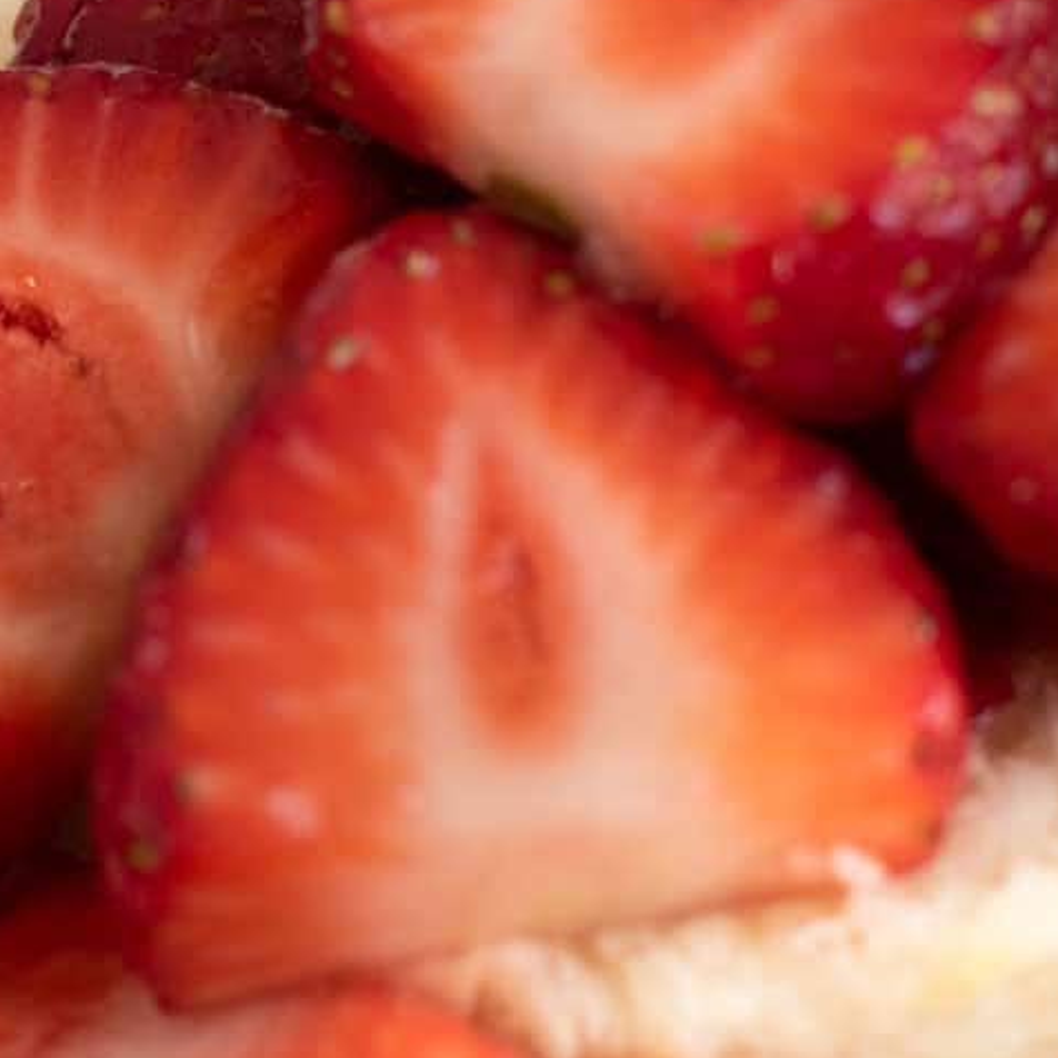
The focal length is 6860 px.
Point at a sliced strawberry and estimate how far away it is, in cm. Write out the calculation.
Position in the image: (507, 639)
Edges: (105, 732), (916, 561)
Span in the image = √((916 − 105)² + (732 − 561)²) = 829 px
Real span ≈ 3.0 cm
Distance from the camera = focal length × real span ÷ span in the image = 6860 × 3.0 ÷ 829 = 24.8 cm
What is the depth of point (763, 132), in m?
0.251
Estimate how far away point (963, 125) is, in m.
0.250
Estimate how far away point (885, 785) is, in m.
0.247
